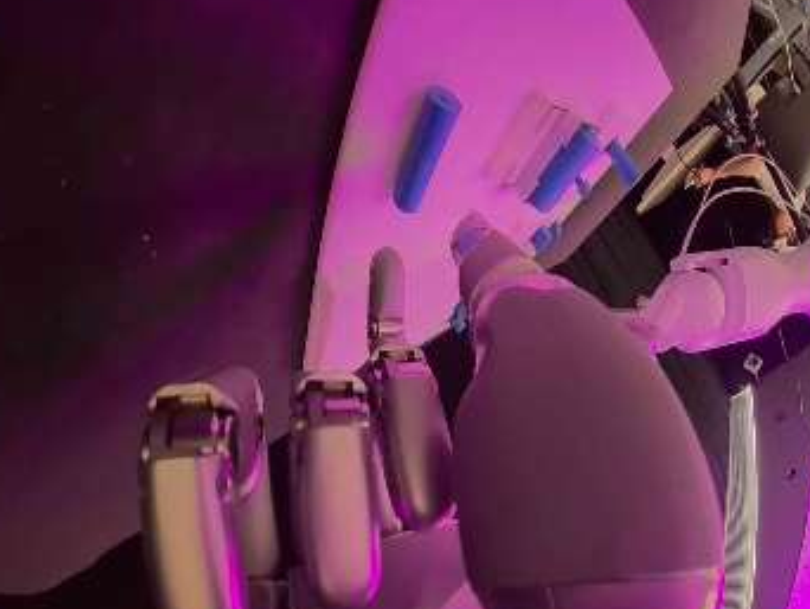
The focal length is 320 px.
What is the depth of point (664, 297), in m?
0.348
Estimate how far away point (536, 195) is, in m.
0.215
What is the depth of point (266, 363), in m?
0.202
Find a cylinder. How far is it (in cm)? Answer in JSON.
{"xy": [427, 150], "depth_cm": 12.2}
